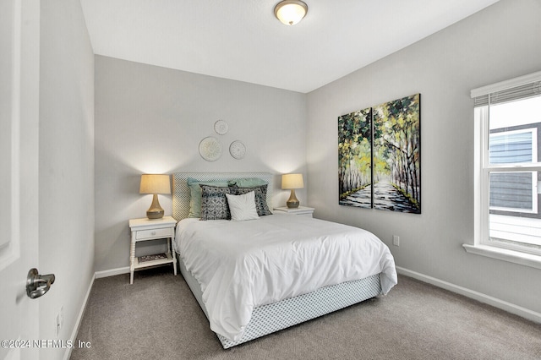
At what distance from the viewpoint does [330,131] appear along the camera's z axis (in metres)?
4.36

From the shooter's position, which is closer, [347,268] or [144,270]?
[347,268]

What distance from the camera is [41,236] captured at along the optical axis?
1.30 metres

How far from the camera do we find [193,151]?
385 centimetres

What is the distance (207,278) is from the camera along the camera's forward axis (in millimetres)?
2098

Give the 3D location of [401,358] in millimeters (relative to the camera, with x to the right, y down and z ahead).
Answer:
(867, 1187, 1748)

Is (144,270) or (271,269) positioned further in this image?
(144,270)

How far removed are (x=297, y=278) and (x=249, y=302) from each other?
44cm

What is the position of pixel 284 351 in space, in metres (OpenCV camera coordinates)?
(0.10, 1.19, 1.82)

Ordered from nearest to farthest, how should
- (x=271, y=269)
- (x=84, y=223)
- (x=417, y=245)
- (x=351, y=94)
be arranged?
1. (x=271, y=269)
2. (x=84, y=223)
3. (x=417, y=245)
4. (x=351, y=94)

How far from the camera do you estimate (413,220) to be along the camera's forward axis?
3.12m

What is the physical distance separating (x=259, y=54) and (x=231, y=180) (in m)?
1.80

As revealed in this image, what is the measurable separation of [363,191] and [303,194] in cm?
135

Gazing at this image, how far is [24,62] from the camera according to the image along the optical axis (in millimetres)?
678

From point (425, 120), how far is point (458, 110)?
334mm

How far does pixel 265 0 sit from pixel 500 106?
2.35 m

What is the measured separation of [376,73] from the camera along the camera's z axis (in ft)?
11.6

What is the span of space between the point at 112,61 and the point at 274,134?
252 centimetres

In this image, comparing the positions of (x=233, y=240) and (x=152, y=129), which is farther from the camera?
(x=152, y=129)

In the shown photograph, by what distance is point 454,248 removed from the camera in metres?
2.73

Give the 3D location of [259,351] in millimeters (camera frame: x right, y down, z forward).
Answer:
(-74, 1192, 1833)

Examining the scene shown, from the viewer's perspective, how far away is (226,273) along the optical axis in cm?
187

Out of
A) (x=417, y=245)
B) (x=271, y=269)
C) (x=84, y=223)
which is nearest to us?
(x=271, y=269)
